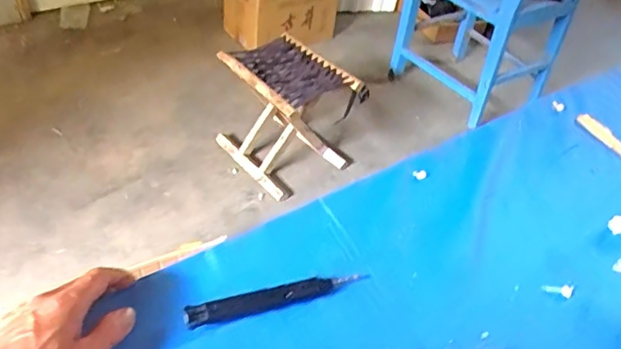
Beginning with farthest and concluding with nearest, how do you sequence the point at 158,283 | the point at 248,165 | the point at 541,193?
the point at 248,165, the point at 541,193, the point at 158,283

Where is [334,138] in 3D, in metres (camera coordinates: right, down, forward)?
(0.072, -0.110, 1.626)

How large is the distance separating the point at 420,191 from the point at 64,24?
6.813 feet

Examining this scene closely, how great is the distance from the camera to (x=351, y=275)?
1.726 feet

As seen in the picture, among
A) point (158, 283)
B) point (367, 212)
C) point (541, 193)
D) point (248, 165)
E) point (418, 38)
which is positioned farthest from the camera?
point (418, 38)

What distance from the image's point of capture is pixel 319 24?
2.063 metres

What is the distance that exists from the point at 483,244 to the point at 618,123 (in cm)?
35.9

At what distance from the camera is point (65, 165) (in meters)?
1.470

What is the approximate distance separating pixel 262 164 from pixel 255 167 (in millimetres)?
25

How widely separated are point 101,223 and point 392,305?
1.079m

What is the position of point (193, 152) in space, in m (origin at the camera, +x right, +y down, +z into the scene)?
(-0.342, -0.063, 1.571)

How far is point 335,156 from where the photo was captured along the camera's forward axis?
1.631m

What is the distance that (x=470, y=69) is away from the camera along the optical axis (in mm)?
2013

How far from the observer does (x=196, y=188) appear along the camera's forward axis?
140.8cm

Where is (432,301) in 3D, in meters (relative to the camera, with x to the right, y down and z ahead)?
(0.119, 0.123, 0.524)

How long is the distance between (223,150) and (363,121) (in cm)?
43.8

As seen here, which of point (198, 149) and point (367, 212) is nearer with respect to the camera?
point (367, 212)

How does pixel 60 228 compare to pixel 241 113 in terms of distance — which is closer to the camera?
pixel 60 228

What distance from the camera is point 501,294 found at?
53.8 centimetres

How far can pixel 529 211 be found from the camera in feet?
2.093

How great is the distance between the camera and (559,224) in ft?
2.049

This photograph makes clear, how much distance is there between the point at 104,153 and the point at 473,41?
1.427 meters
